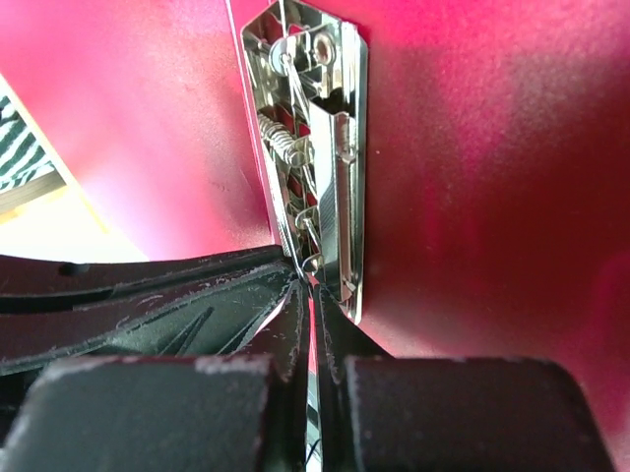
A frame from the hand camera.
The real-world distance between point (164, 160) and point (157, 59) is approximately 7cm.
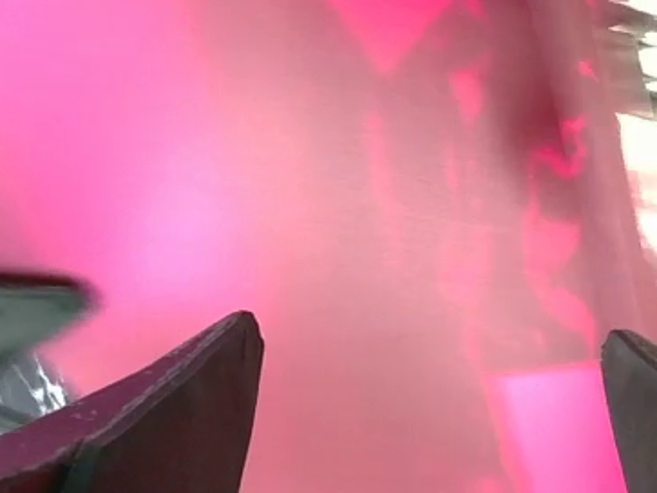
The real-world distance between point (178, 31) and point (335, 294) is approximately 14cm.
